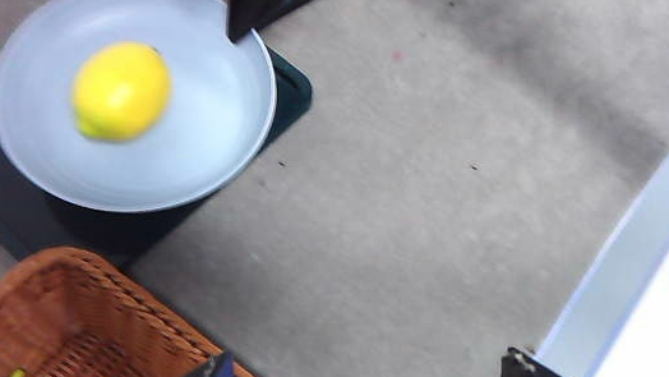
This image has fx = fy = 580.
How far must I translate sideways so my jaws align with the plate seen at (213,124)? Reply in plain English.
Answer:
Centering the tool tip on the plate seen at (213,124) calls for a sideways translation of 13.0cm left.
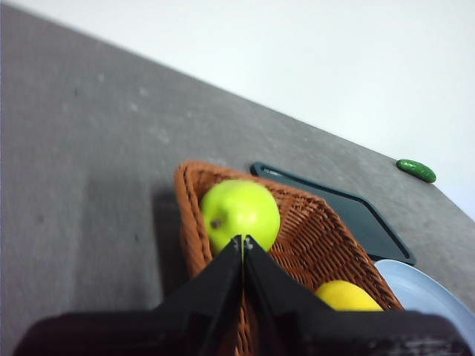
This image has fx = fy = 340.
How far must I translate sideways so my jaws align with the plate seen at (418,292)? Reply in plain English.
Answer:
Centering the tool tip on the plate seen at (418,292) calls for a sideways translation of 23.7cm right.
